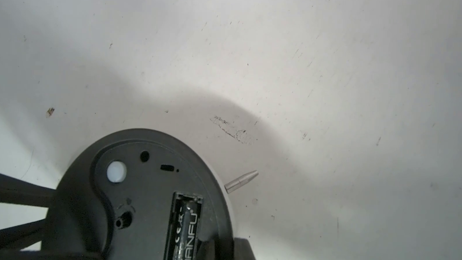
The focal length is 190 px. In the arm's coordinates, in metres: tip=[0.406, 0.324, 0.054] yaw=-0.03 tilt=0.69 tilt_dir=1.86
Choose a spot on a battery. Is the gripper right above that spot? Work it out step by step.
Battery: pixel (181, 248)
Where the gripper would land: (205, 243)
Gap right in the image ≈ -0.012 m
Gap up in the image ≈ -0.002 m
Image right, in the arm's axes = (cos(yaw), sin(yaw)) = (cos(-0.03), sin(-0.03)) = (1.000, -0.030)
Image up, in the arm's axes = (-sin(yaw), cos(yaw)) = (0.030, 1.000)
Move = gap right * image right + gap up * image up = -0.012 * (1.000, -0.030) + (-0.002) * (0.030, 1.000) = (-0.012, -0.002) m
New position = tip + move = (0.406, 0.324) + (-0.012, -0.002) = (0.394, 0.322) m
Length of the move = sqrt((-0.012)^2 + (-0.002)^2) = 0.012 m
Lined up (within 0.02 m)? 0.012 < 0.02, so yes
